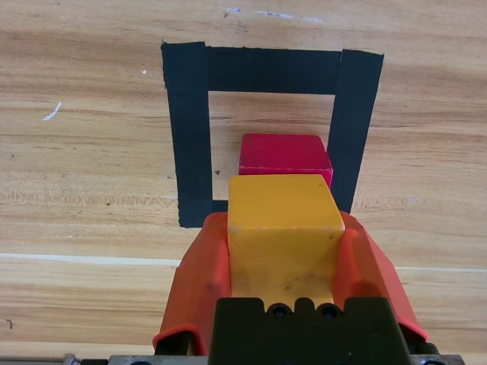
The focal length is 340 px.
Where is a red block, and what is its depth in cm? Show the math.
Location: (266, 153)
Endpoints: (240, 149), (329, 162)
Size in the image = √((329 − 240)² + (162 − 149)²) = 90 px
Physical size ≈ 4.1 cm
Distance = focal length × physical size / size in the image = 340 × 4.1 / 90 = 15.5 cm
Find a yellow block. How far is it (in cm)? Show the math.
Location: (285, 223)
Endpoints: (228, 242), (338, 240)
Size in the image = √((338 − 228)² + (242 − 240)²) = 110 px
Physical size ≈ 3.8 cm
Distance = focal length × physical size / size in the image = 340 × 3.8 / 110 = 11.7 cm
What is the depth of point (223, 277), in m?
0.111
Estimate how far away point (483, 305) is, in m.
0.249
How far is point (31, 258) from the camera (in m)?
0.224
